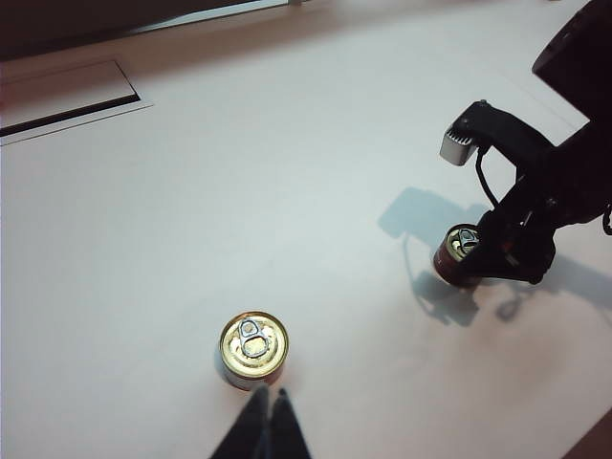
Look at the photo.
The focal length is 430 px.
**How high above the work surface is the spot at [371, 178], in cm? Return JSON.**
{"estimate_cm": 0.0}

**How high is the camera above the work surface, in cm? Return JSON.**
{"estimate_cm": 37.1}

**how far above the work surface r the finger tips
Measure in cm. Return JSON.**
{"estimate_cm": 27.2}

